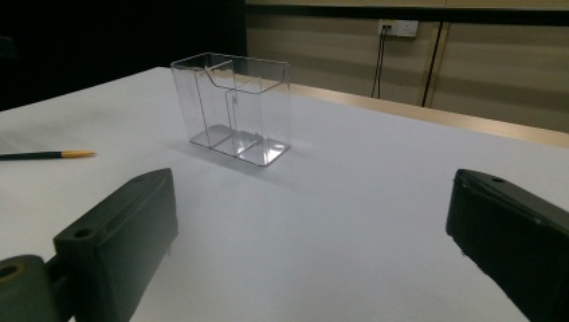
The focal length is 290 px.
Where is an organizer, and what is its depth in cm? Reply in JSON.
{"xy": [243, 117], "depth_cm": 29.9}
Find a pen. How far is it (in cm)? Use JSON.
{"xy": [75, 153], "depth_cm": 35.3}
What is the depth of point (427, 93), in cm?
141.2
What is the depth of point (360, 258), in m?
0.215
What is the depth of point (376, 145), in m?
0.352
